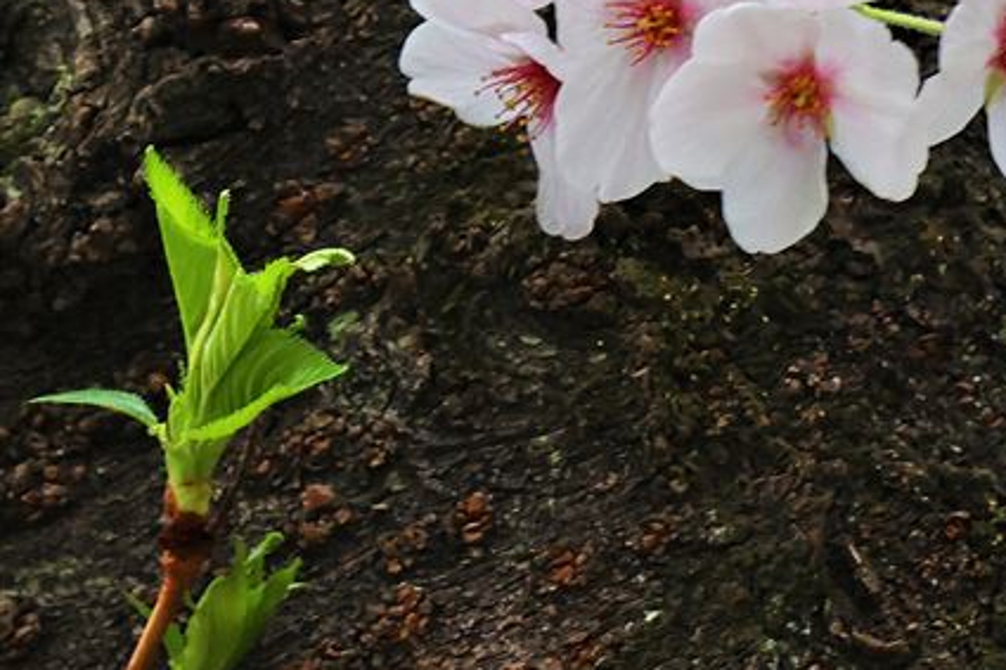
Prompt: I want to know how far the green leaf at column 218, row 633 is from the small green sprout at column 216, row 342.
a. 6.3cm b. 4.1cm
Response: b

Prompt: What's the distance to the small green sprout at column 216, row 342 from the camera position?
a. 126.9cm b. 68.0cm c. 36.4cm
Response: c

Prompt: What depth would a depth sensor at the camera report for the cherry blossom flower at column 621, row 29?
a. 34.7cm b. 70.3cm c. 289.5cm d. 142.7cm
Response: a

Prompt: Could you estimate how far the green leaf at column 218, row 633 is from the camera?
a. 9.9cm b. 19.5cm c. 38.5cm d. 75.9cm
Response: c

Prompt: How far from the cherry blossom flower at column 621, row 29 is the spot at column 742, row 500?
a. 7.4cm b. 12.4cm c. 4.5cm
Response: a

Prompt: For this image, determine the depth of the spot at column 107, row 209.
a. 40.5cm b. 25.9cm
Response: a

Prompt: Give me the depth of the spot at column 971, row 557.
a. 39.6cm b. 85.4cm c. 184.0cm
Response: a

